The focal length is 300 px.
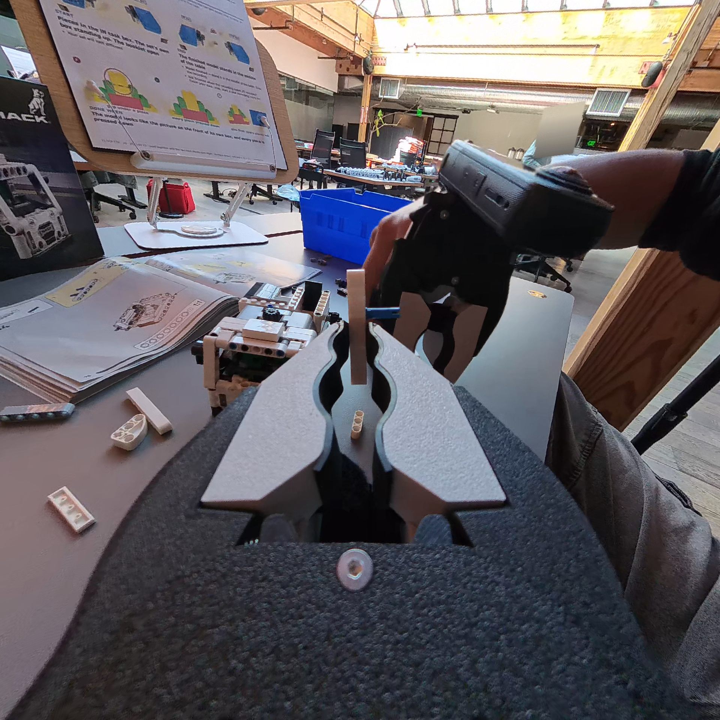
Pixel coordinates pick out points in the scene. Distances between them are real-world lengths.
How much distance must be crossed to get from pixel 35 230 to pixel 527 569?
55.5 centimetres

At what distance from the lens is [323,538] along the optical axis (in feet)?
0.56

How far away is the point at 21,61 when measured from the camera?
240.2cm

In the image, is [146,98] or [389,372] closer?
[389,372]

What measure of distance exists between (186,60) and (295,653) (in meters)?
0.68

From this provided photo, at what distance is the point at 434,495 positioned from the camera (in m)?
0.07

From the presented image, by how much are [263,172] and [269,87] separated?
0.16m

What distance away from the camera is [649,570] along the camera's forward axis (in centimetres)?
30.9

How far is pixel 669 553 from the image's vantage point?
0.32 meters

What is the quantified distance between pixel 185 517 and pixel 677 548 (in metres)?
0.48

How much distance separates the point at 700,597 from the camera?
0.954 feet

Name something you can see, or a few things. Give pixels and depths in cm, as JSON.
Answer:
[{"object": "sheet stand", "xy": [166, 78], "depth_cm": 43.4}, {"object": "partly built white truck model", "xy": [257, 339], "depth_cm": 20.8}, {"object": "pale long beam", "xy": [357, 295], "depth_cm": 13.6}, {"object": "blue bin", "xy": [347, 221], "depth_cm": 53.8}, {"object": "blue pin", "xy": [384, 313], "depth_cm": 15.0}, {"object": "grey beam", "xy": [38, 411], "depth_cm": 20.3}]

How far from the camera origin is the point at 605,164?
23.0 cm

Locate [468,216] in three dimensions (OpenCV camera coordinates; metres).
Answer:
(0.069, -0.091, 0.193)

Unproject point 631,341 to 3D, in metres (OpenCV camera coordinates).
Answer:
(0.627, -0.042, 0.697)

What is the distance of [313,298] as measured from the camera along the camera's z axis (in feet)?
0.96

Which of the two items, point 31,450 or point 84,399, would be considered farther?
point 84,399

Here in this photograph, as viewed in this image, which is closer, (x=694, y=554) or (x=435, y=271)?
(x=435, y=271)
